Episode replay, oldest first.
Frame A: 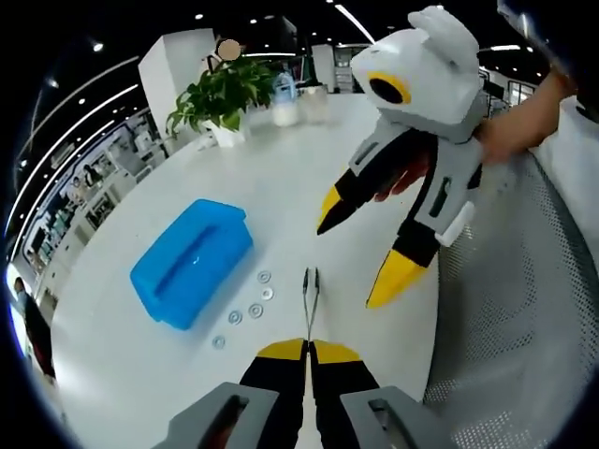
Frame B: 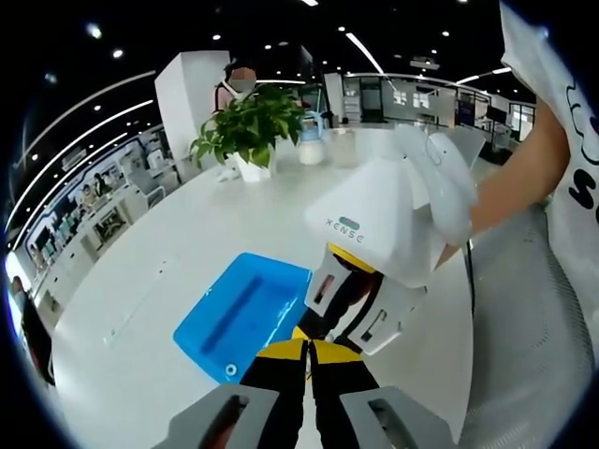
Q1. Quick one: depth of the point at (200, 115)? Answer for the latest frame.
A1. Approximately 211.4 centimetres.

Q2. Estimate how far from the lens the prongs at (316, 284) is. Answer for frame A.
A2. Approximately 21.4 centimetres.

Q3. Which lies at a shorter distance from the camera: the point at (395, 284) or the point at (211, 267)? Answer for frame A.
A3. The point at (395, 284).

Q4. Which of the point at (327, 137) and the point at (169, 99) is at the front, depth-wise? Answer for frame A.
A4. The point at (327, 137).

